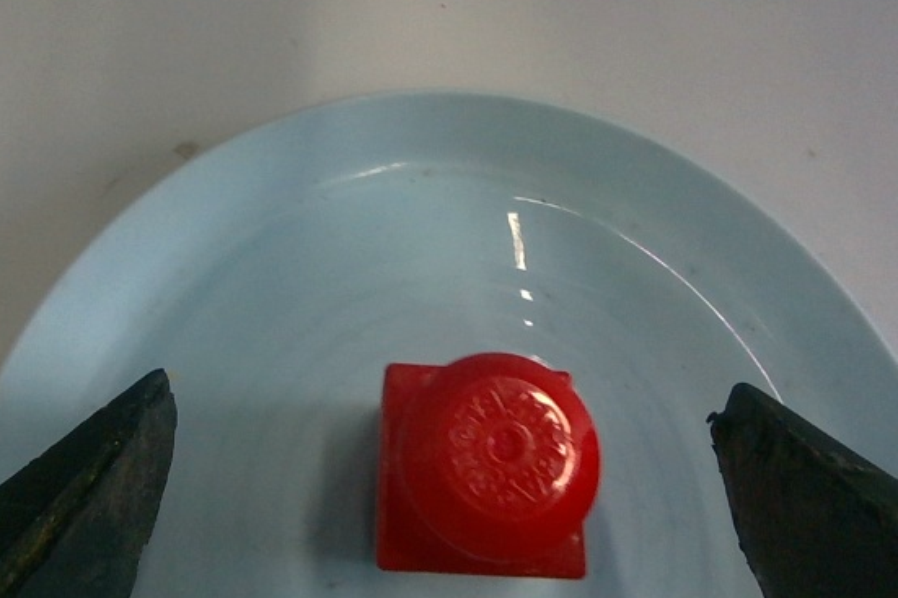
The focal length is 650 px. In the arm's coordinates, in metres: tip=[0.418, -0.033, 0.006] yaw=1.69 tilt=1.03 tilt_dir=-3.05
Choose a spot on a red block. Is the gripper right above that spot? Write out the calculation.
Red block: pixel (491, 465)
Going straight down, the gripper lands at: (447, 395)
Error right in the image ≈ 0.004 m
Error up in the image ≈ -0.013 m
Image right, in the arm's axes = (cos(yaw), sin(yaw)) = (cos(1.69), sin(1.69)) = (-0.119, 0.993)
Image up, in the arm's axes = (-sin(yaw), cos(yaw)) = (-0.993, -0.119)
Move = error right · image right + error up · image up = 0.004 · (-0.119, 0.993) + (-0.013) · (-0.993, -0.119) = (0.012, 0.006) m
New position = tip + move = (0.418, -0.033) + (0.012, 0.006) = (0.430, -0.027) m
Length of the move = √(0.012² + 0.006²) = 0.013 m
Lined up (within 0.02 m)? 0.013 < 0.02, so yes
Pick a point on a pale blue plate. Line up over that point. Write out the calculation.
Pale blue plate: pixel (264, 269)
Going straight down, the gripper lands at: (447, 395)
Error right in the image ≈ -0.037 m
Error up in the image ≈ 0.039 m
Image right, in the arm's axes = (cos(yaw), sin(yaw)) = (cos(1.69), sin(1.69)) = (-0.119, 0.993)
Image up, in the arm's axes = (-sin(yaw), cos(yaw)) = (-0.993, -0.119)
Move = error right · image right + error up · image up = -0.037 · (-0.119, 0.993) + 0.039 · (-0.993, -0.119) = (-0.034, -0.041) m
New position = tip + move = (0.418, -0.033) + (-0.034, -0.041) = (0.384, -0.074) m
Length of the move = √((-0.034)² + (-0.041)²) = 0.053 m
Lined up before moving (within 0.02 m)? 0.053 ≥ 0.02, so no
